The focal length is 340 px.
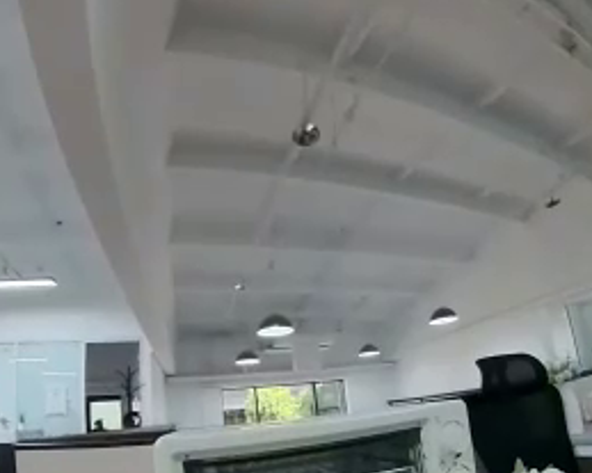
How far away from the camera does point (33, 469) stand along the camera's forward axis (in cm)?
64.0

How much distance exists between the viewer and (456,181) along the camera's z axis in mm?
4251

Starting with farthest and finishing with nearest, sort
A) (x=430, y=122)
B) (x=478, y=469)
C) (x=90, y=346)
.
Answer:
(x=90, y=346)
(x=430, y=122)
(x=478, y=469)

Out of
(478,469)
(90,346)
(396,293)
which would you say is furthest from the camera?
(396,293)

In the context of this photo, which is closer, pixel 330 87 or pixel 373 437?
pixel 373 437

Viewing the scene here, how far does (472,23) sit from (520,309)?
439.4 centimetres

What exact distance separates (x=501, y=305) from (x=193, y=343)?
207.59 inches

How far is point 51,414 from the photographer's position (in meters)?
3.81

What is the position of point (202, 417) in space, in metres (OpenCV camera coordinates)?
(-1.612, 2.882, 5.078)

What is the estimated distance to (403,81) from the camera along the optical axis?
2.88 meters

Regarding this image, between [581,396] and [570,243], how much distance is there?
413.0 centimetres

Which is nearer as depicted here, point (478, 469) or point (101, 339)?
point (478, 469)

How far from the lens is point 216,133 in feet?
11.20

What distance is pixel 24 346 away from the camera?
4.17 meters

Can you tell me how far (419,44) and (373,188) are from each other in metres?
1.75

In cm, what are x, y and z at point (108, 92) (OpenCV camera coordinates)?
(-73.7, -59.5, 132.3)

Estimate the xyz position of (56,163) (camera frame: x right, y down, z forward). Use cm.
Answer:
(-243.2, -84.5, 330.8)

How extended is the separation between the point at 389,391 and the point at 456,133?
433.9 centimetres

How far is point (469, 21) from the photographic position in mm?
2316

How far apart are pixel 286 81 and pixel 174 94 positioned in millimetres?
938

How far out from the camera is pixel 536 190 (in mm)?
4351

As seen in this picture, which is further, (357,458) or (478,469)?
(478,469)

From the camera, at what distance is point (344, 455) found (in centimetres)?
37.0
